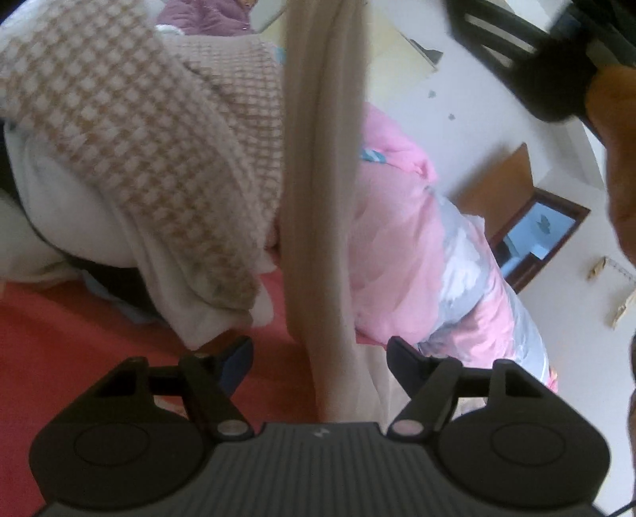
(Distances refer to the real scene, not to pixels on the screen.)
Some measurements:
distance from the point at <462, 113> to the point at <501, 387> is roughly 2751 mm
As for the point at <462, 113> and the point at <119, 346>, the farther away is the point at <462, 113>.
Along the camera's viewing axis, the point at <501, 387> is 72 mm out.
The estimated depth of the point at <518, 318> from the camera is 616 mm.
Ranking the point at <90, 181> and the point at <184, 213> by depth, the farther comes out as the point at <184, 213>.
